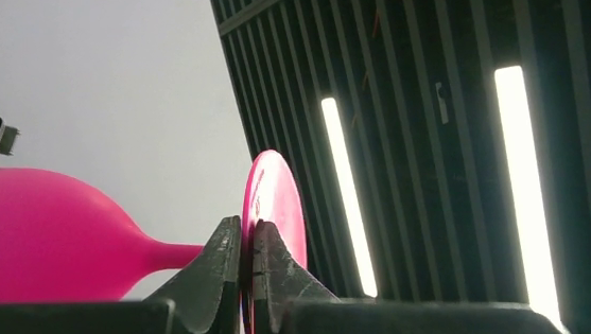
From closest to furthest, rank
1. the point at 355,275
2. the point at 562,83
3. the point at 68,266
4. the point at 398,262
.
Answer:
1. the point at 68,266
2. the point at 562,83
3. the point at 398,262
4. the point at 355,275

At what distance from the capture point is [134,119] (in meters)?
0.838

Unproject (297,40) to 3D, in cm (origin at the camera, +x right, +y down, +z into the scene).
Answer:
(0.6, -71.6, 261.9)

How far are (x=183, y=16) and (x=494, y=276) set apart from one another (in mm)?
1648

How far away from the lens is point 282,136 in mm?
3055

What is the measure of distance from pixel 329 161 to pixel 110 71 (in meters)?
1.963

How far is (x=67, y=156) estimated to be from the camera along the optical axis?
2.545 feet

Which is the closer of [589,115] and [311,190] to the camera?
[589,115]

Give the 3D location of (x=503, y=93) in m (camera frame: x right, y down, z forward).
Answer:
(0.727, -0.258, 1.687)

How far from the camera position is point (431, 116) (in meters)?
1.991

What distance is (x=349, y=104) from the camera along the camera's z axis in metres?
2.414

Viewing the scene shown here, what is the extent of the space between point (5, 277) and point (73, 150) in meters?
0.684

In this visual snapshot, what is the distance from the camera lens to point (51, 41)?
758mm

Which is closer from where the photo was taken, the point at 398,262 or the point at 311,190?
the point at 398,262

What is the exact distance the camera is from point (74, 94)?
0.780 metres

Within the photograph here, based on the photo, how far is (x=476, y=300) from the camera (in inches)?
81.70

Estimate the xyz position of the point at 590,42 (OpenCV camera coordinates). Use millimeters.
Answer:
(899, -381, 1490)

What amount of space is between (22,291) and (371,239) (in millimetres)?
2491

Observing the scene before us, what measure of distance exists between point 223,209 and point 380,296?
192.4 cm

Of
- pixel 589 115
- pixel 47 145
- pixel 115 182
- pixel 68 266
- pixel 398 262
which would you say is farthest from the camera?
pixel 398 262

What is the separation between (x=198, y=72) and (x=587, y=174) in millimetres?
1334

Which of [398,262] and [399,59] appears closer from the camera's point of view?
[399,59]

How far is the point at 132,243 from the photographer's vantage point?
17.9cm
